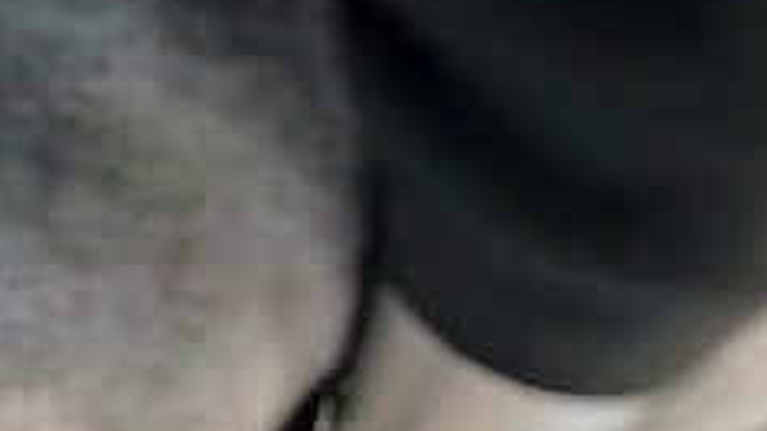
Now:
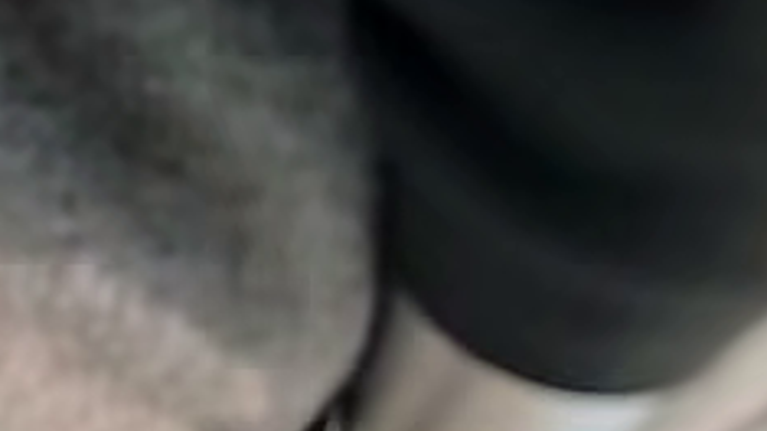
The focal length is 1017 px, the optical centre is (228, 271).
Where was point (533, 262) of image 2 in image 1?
on the gripper
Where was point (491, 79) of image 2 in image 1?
on the gripper
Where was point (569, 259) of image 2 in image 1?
on the gripper
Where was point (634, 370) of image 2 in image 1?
on the gripper
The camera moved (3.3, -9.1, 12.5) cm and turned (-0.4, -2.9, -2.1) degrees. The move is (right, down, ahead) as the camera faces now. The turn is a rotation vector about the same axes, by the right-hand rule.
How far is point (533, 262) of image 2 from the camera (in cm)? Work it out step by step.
In image 1: it moves with the camera, so can't triangulate
Estimated depth ≈ 7.4 cm
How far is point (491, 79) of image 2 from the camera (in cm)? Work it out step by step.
In image 1: it moves with the camera, so can't triangulate
Estimated depth ≈ 6.8 cm
